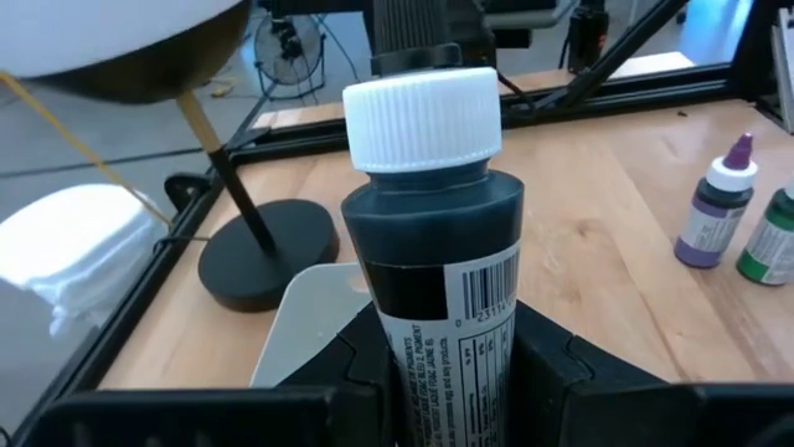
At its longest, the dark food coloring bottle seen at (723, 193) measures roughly 0.117 m.
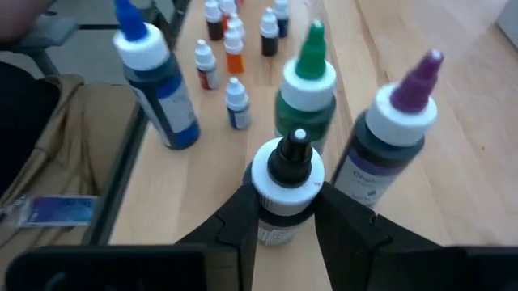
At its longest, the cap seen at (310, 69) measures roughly 0.024 m.
